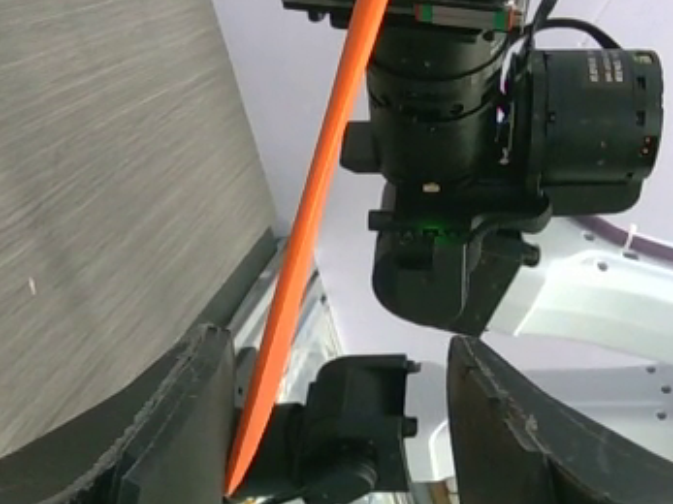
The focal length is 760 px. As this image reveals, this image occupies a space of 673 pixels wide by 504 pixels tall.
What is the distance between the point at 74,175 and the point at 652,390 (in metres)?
0.360

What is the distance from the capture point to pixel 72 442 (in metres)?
0.093

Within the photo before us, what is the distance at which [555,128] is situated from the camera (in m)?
0.309

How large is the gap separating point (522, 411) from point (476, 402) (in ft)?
0.052

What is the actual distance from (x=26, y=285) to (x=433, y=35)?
24.9 centimetres

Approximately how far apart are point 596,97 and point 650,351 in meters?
0.148

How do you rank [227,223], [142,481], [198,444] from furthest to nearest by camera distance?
[227,223] → [198,444] → [142,481]

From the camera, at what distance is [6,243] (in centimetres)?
38.1

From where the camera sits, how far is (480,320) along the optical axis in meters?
0.367

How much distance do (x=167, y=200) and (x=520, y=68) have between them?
30.1 centimetres

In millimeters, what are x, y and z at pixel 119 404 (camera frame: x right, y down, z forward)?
(-30, 21, 107)

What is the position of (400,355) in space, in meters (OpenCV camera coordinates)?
(0.043, 0.069, 0.509)

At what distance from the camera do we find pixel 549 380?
0.472 meters

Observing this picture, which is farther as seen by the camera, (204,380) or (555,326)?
(555,326)

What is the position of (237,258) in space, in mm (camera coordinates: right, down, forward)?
(-82, 6, 638)

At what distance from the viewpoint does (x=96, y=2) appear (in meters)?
0.496

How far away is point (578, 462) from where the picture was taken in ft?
0.267

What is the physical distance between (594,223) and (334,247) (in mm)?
460

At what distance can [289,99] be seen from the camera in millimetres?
741

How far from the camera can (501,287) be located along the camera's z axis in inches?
14.01

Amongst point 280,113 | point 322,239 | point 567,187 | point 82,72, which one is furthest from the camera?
point 322,239

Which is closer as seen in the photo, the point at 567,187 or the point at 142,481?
the point at 142,481
